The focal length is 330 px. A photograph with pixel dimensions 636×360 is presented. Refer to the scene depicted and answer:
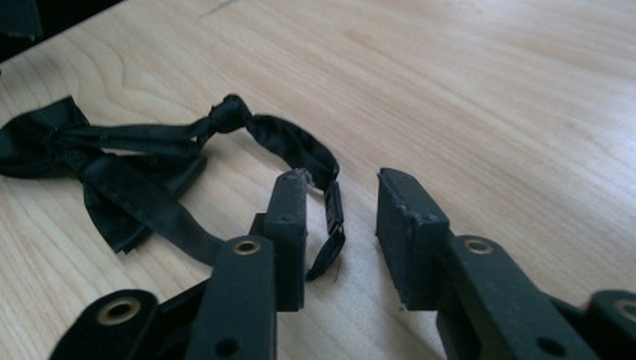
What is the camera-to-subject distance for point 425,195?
79 millimetres

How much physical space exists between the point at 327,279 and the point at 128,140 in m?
0.093

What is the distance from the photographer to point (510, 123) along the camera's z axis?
13.4cm

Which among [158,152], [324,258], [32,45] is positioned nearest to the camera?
[324,258]

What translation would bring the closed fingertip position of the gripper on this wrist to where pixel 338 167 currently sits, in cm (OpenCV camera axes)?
(-0.1, -1.1, 0.9)

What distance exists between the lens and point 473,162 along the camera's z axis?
0.126 m

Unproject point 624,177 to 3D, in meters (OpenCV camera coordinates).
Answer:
(0.109, -0.001, 0.115)

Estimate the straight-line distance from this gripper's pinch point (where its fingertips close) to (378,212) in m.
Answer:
0.016

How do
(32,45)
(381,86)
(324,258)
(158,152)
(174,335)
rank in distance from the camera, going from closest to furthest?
(174,335) → (324,258) → (158,152) → (381,86) → (32,45)

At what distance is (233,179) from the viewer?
134 millimetres

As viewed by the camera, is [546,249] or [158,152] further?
[158,152]

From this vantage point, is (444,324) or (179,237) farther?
(179,237)

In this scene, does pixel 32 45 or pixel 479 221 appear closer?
pixel 479 221

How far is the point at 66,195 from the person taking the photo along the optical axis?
0.455 ft

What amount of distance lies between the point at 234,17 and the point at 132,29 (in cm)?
6.9

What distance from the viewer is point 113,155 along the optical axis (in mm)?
129

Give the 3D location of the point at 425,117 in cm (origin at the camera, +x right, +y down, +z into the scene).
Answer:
(4.7, -2.7, 14.1)

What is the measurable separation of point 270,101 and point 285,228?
0.100 m

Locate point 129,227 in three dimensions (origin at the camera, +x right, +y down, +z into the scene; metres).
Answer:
(-0.067, 0.017, 0.117)

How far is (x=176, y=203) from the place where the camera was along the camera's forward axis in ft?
0.373

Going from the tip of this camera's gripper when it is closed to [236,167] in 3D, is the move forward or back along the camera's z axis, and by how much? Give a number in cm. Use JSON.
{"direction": "forward", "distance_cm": 2.5}

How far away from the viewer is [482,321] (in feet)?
0.175

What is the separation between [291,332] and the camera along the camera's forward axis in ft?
0.324

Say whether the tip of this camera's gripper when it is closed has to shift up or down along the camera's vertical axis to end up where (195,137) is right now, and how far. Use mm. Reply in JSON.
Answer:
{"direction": "up", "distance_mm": 23}

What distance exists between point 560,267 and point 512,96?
7.7 centimetres

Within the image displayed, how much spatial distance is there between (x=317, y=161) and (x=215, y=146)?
5.3cm

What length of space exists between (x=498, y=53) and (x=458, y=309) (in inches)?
5.60
